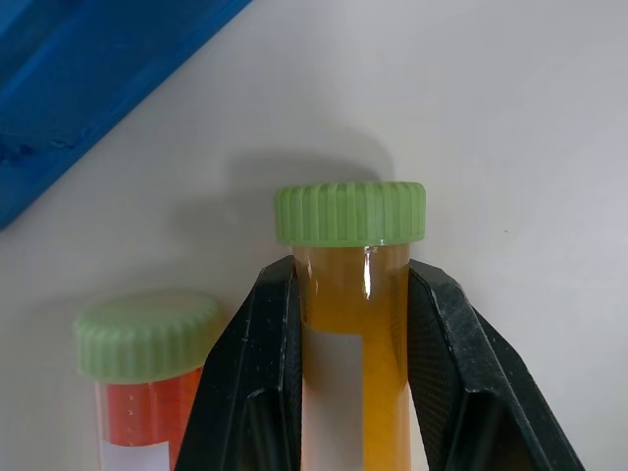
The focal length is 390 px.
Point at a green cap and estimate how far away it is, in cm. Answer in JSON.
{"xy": [365, 213], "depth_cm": 7.6}
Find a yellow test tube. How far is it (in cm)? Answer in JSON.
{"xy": [349, 233], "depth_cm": 7.7}
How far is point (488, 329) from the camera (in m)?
0.068
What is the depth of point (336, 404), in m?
0.083
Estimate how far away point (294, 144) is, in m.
0.101
